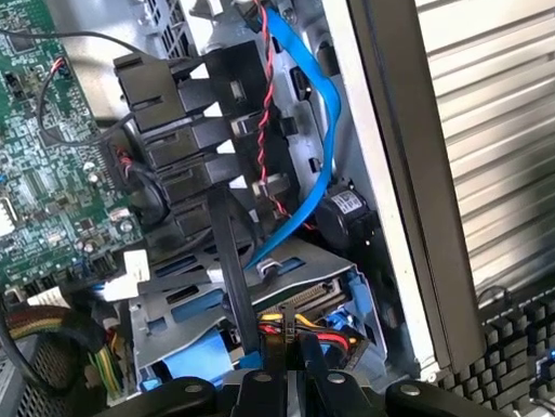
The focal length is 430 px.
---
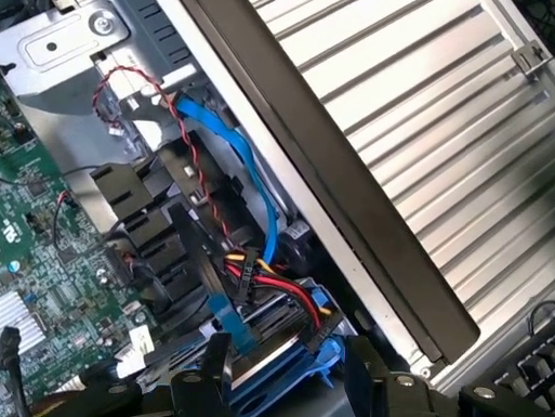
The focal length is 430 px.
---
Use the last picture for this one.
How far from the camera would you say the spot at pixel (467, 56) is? 19.0 inches
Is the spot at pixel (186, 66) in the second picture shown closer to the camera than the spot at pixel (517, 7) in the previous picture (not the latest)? yes
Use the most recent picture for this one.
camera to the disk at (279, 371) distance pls 10.0 inches
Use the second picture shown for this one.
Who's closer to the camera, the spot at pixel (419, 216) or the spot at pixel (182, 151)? the spot at pixel (182, 151)
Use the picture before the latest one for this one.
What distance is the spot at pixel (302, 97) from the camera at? 9.4 inches
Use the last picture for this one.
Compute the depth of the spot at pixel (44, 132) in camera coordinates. 13.9 inches
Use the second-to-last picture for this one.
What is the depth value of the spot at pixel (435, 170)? 7.9 inches
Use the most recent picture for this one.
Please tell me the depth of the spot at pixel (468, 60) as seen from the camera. 19.0 inches
